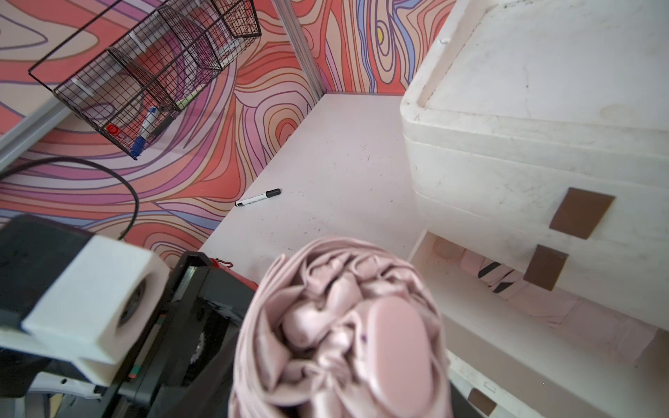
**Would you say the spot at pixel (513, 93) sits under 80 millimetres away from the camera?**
no

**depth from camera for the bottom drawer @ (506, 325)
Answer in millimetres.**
295 millimetres

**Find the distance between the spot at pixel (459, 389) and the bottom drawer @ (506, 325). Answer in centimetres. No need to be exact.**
32 centimetres

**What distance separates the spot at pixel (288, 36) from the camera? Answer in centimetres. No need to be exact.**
72 centimetres

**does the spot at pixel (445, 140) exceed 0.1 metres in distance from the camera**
yes

